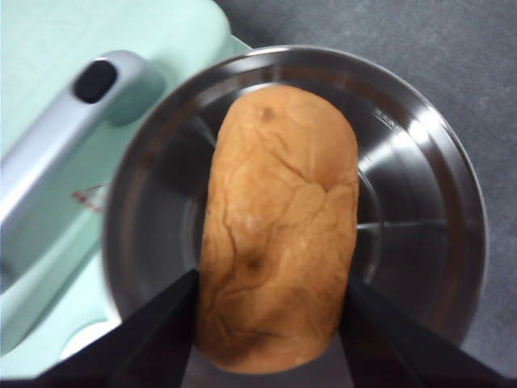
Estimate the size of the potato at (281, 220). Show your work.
Actual size ≈ 8.1 cm
Edge pixels: (264, 373), (296, 88)
Size in pixels = √((296 − 264)² + (373 − 88)²) = 287 px
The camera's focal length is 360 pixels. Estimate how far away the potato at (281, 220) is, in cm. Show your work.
Distance from the camera = focal length × actual size ÷ size in pixels = 360 × 8.1 ÷ 287 = 10.2 cm
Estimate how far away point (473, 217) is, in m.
0.146
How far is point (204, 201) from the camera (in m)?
0.190
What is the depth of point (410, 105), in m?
0.153
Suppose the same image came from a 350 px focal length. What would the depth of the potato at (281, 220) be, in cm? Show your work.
Distance from the camera = focal length × actual size ÷ size in pixels = 350 × 8.1 ÷ 287 = 9.9 cm
